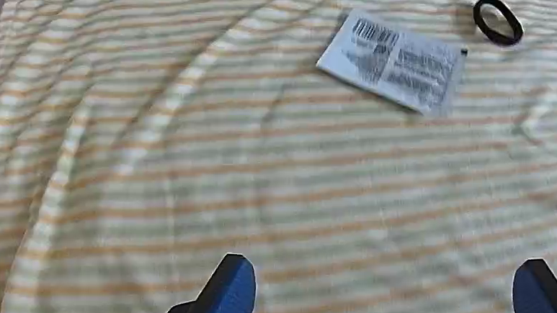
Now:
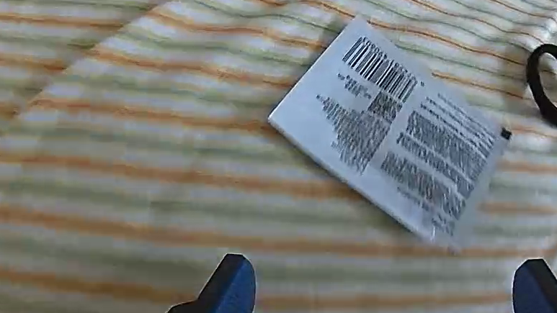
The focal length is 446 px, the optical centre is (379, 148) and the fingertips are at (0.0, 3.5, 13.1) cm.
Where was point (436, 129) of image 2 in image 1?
[417, 56]
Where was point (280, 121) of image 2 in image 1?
[324, 65]
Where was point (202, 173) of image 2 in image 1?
[284, 98]
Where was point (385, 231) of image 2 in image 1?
[397, 112]
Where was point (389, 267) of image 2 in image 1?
[404, 132]
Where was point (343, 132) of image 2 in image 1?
[361, 66]
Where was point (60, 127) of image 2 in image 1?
[194, 91]
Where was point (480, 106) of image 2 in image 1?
[444, 41]
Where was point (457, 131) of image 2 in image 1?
[431, 55]
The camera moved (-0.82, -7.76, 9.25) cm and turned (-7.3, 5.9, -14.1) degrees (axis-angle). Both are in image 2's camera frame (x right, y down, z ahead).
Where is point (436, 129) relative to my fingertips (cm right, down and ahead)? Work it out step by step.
In image 1: (417, 56)
Lens distortion: small
Without the rotation = (417, 56) rotated by (7.3, -5.9, 14.1) degrees = (401, 3)
Disparity in y = 3 - 129 = -126 px
Pixels from centre = 3 - 148 = -145 px
Depth = (focal length × move down - pixels from centre × move ahead) / disparity = (446 × (-7.76) - (-145) × 9.25) / (-126) = (-3460.96 - (-1341.25)) / (-126) = -2119.71 / (-126) = 16.8 cm
Right of the camera = (x - centre x) × depth / focal length = (436 - 379) × 16.8 / 446 = 2.1 cm
Down from the camera = (y - centre y) × depth / focal length = (129 - 148) × 16.8 / 446 = -0.7 cm
Offset = (right, down, depth) - fingertips = (2.1, -0.7, 16.8) - (0.0, 3.5, 13.1) = (2.1, -4.2, 3.7) cm
Is that point where the fingertips would close? no
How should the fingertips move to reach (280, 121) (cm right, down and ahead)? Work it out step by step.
In image 1: (324, 65)
Lens distortion: small
Without the rotation = (324, 65) rotated by (7.3, -5.9, 14.1) degrees = (305, -14)
Disparity in y = -14 - 121 = -135 px
Pixels from centre = -14 - 148 = -162 px
Depth = (focal length × move down - pixels from centre × move ahead) / disparity = (446 × (-7.76) - (-162) × 9.25) / (-135) = (-3460.96 - (-1498.5)) / (-135) = -1962.46 / (-135) = 14.5 cm
Right of the camera = (x - centre x) × depth / focal length = (280 - 379) × 14.5 / 446 = -3.2 cm
Down from the camera = (y - centre y) × depth / focal length = (121 - 148) × 14.5 / 446 = -0.9 cm
Offset = (right, down, depth) - fingertips = (-3.2, -0.9, 14.5) - (0.0, 3.5, 13.1) = (-3.2, -4.4, 1.4) cm
Is that point where the fingertips would close? no
